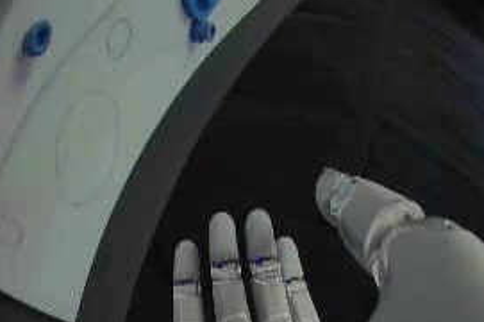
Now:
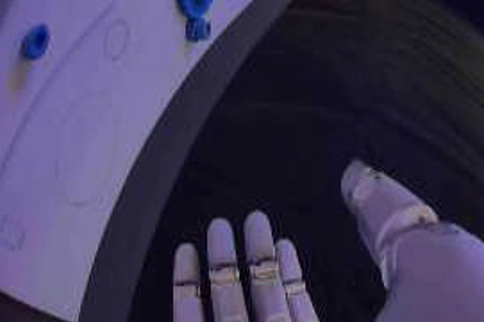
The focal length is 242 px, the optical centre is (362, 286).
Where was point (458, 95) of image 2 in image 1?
[459, 103]
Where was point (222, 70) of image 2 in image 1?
[225, 73]
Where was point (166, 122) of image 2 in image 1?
[169, 123]
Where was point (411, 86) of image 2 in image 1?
[413, 93]
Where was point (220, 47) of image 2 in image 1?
[224, 49]
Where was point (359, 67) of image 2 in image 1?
[362, 72]
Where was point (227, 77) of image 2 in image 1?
[230, 80]
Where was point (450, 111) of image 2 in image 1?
[452, 119]
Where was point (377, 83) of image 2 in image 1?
[380, 89]
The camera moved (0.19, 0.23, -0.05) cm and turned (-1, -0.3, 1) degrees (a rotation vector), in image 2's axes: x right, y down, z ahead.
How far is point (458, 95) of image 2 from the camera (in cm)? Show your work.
Match in image 1: (459, 103)
Lens distortion: too large to triangulate
Estimated depth ≈ 99.4 cm
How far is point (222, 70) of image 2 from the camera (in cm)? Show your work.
Match in image 1: (225, 73)
Lens distortion: too large to triangulate
Estimated depth ≈ 26.5 cm
